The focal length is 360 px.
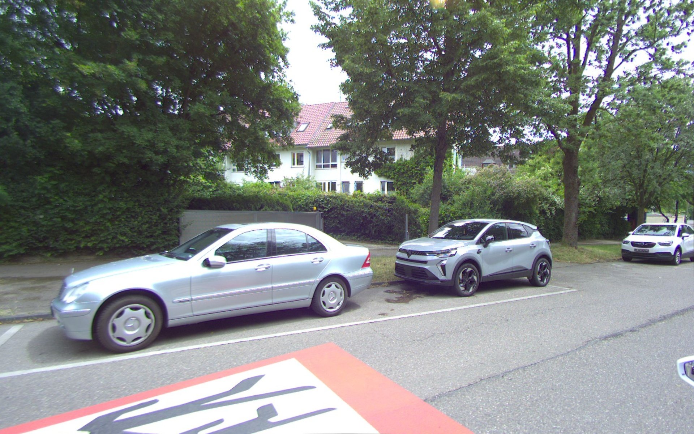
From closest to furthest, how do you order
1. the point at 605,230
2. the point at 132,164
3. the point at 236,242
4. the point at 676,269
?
the point at 236,242
the point at 132,164
the point at 676,269
the point at 605,230

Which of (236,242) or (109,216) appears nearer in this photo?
(236,242)

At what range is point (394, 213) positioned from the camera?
52.4ft

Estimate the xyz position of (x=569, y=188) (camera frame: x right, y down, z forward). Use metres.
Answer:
(9.27, -1.27, 14.99)

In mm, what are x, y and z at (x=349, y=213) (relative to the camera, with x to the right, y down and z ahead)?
(-10, -251, 16471)

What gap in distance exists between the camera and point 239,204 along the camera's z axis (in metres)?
12.2

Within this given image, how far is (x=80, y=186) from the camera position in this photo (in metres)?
9.00

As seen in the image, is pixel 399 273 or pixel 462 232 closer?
pixel 399 273

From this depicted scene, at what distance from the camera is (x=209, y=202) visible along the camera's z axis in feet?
38.4

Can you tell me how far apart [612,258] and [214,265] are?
15.7 metres

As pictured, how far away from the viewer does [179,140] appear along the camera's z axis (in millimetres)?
8974

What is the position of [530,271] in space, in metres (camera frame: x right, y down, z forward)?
(4.35, 1.20, 8.57)

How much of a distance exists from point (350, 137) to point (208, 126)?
4.33m

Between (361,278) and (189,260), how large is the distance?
9.06 ft

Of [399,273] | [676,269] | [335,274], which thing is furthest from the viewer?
[676,269]

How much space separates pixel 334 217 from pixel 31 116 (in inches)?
439

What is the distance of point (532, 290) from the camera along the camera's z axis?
25.2 ft

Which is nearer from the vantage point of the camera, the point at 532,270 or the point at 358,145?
the point at 532,270

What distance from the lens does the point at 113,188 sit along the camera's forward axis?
9372 millimetres

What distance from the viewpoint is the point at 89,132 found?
827 cm

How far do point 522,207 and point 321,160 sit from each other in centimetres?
1770

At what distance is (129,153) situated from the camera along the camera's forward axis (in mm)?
8972

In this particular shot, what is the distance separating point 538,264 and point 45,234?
484 inches
